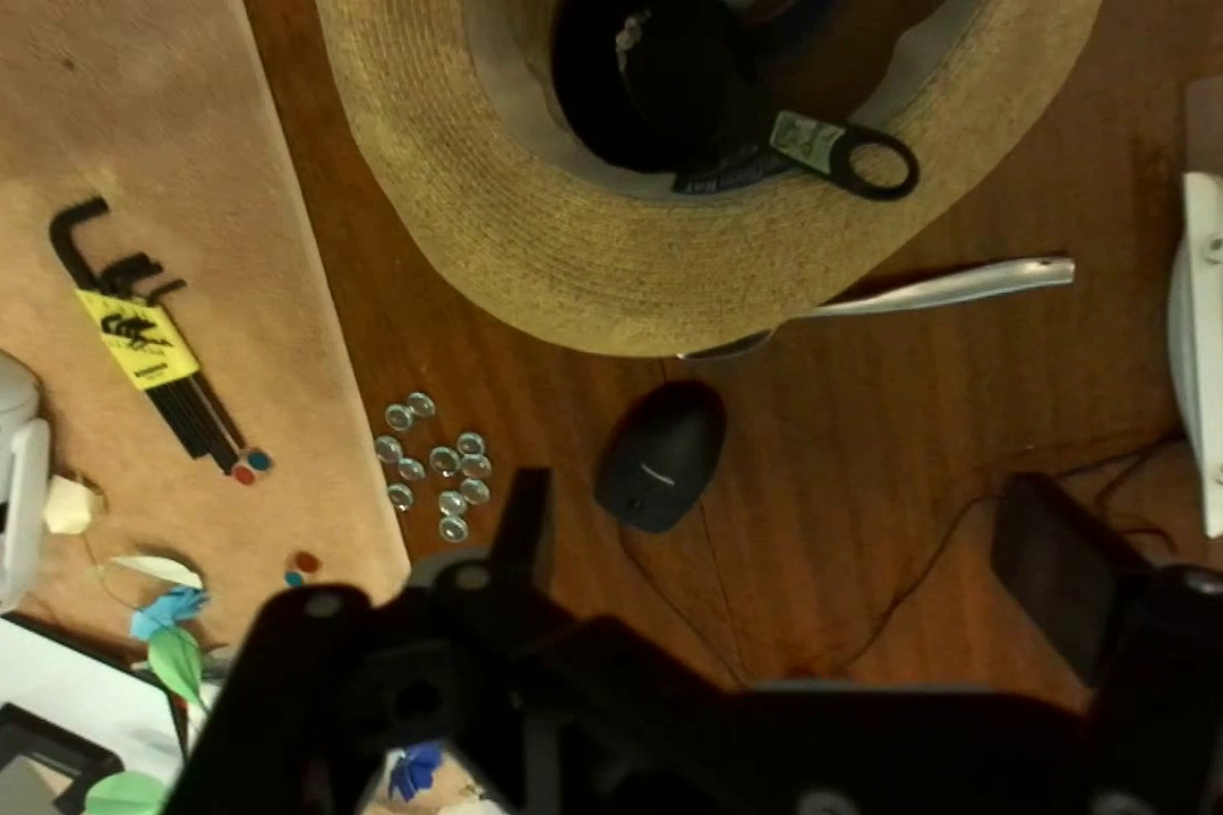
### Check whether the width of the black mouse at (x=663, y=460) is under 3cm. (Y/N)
N.

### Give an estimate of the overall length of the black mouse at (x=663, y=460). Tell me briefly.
10.5cm, roughly.

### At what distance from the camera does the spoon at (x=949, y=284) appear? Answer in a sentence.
The spoon at (x=949, y=284) sits about 43.1cm away.

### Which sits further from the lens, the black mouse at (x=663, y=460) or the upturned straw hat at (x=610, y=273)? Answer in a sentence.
My answer is the black mouse.

